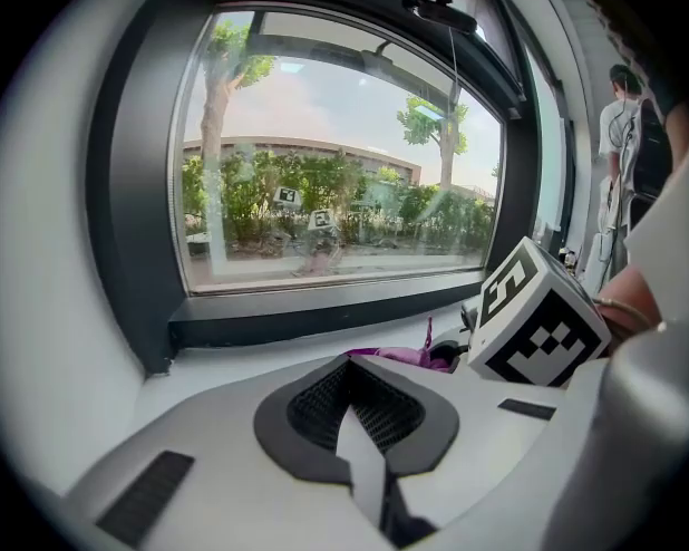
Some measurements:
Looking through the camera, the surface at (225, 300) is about 23.9cm away.
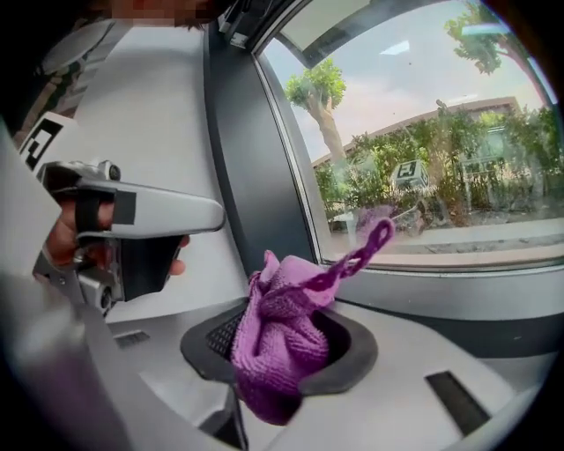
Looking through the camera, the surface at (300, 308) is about 7.9cm away.
